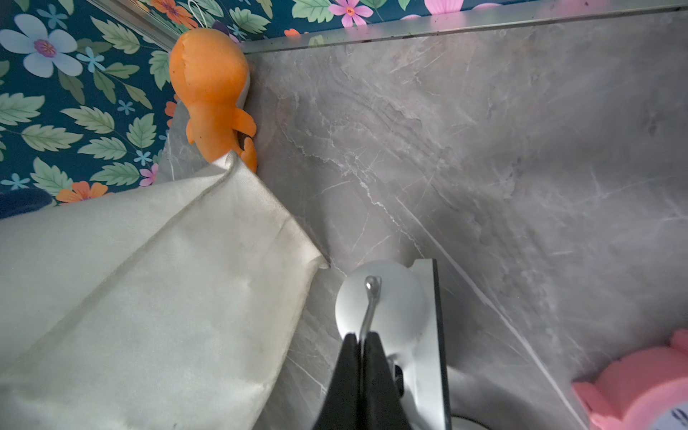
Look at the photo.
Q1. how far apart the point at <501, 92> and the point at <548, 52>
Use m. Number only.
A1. 0.046

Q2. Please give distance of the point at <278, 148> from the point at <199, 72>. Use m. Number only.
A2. 0.139

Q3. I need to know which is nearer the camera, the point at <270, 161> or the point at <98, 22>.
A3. point at <270, 161>

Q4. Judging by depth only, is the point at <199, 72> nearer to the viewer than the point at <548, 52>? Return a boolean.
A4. false

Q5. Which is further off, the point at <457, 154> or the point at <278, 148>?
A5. point at <278, 148>

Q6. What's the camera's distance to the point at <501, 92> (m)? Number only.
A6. 0.222

